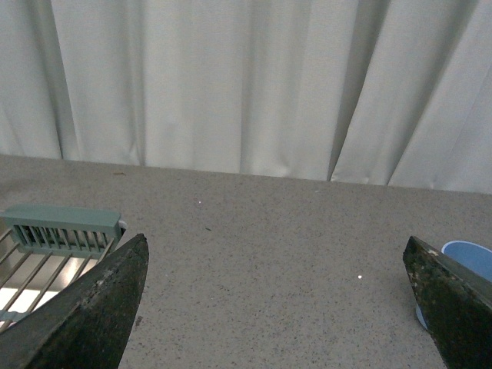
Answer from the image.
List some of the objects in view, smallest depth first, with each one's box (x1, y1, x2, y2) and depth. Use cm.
- blue cup: [416, 241, 492, 329], 36.4 cm
- green dish rack: [0, 204, 126, 332], 49.1 cm

